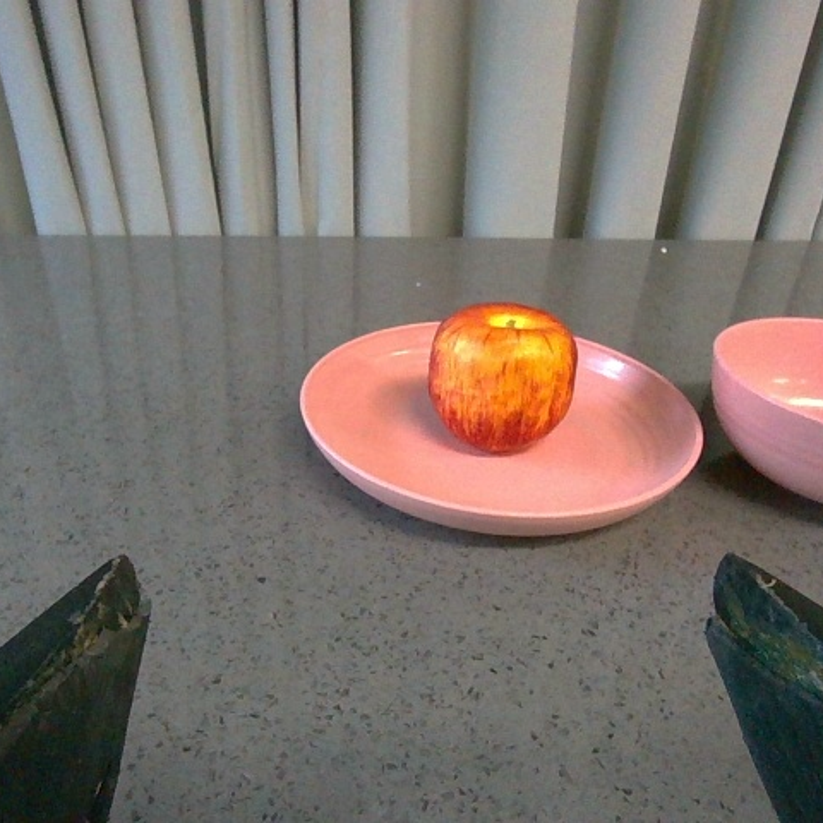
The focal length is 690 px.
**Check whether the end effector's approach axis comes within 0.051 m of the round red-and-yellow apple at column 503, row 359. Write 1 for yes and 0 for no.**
0

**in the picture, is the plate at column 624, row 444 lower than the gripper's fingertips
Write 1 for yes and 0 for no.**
0

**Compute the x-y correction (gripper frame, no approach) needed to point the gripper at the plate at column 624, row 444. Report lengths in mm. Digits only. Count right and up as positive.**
(+124, -106)

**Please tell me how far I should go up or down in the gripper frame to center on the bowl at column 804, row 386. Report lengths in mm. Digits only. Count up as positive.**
-96

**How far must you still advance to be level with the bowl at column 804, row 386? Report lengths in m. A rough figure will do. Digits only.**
0.25

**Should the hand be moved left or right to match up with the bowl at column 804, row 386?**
right

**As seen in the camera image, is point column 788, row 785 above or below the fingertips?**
below

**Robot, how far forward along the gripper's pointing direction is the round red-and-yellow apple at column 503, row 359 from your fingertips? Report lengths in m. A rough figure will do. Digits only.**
0.19

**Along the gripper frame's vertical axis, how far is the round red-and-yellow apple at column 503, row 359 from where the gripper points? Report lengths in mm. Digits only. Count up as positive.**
-54

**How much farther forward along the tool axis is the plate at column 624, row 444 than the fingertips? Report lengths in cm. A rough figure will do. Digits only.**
20

